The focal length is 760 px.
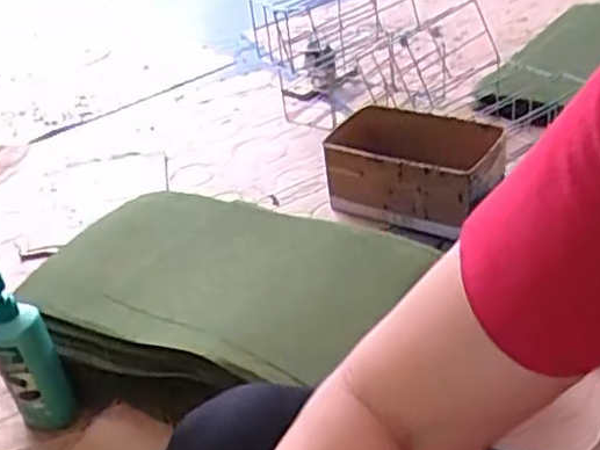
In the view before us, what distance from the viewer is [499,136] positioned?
131.3 centimetres

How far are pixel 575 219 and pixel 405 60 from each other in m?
1.496

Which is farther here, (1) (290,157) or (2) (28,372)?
(1) (290,157)

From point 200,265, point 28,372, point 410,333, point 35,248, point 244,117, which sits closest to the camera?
point 410,333

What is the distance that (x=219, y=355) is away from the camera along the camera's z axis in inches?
36.81

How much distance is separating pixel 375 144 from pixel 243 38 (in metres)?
0.888

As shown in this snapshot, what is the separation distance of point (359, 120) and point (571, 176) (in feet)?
3.755

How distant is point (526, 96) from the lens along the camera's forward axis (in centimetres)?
152.6

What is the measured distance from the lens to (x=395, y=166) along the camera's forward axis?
128.6 centimetres

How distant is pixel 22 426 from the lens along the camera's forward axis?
1.057 metres

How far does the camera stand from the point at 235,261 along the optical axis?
3.645 ft

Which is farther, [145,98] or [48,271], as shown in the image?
[145,98]

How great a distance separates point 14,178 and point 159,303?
2.468ft

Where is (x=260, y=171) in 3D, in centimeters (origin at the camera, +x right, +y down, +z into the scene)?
(-8.1, -11.0, 156.2)

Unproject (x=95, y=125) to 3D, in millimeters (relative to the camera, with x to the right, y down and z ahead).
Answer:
(-478, -232, 1789)

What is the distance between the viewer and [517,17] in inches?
81.08

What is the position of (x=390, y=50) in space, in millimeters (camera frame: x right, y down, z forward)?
(199, -383, 1677)

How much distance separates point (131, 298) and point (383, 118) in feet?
1.948

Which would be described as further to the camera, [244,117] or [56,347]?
[244,117]

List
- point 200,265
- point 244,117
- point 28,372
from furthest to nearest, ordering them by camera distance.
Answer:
1. point 244,117
2. point 200,265
3. point 28,372

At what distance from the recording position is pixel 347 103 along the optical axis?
71.05 inches

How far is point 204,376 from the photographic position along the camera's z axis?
0.944 metres

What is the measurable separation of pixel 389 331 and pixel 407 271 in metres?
0.723
